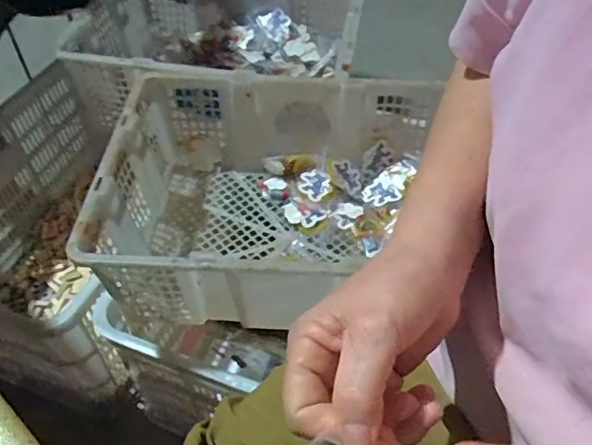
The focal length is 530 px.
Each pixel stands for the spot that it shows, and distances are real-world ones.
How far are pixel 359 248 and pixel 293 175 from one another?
17.0 centimetres

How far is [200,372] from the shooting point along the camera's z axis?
2.221 ft

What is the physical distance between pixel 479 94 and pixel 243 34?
749mm

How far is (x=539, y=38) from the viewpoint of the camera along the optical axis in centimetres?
24.9

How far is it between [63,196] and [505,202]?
3.609ft

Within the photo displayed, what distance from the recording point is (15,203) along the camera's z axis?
3.450ft

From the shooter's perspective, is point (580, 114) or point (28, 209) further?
point (28, 209)

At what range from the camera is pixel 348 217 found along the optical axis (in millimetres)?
824

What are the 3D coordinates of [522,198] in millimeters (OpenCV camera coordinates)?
(112, -12, 262)

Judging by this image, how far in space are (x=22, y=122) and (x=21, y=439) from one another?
3.102 ft

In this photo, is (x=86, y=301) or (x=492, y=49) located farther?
(x=86, y=301)

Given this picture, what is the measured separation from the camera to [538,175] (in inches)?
9.88

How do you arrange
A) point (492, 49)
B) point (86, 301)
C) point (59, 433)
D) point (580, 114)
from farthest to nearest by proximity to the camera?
point (59, 433) → point (86, 301) → point (492, 49) → point (580, 114)

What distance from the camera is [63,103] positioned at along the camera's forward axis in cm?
108.2

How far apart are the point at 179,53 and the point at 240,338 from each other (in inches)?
21.77

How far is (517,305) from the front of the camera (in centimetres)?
28.6

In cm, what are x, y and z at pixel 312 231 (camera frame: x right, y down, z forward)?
(2.6, 1.4, 82.2)

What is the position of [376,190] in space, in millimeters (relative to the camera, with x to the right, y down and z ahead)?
(130, -51, 855)

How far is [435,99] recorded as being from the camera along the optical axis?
31.85 inches

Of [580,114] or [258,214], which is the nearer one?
[580,114]

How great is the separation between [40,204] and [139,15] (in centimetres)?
44.1

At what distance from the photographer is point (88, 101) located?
894mm

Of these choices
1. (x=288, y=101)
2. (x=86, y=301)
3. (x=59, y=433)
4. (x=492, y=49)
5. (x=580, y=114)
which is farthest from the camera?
(x=59, y=433)
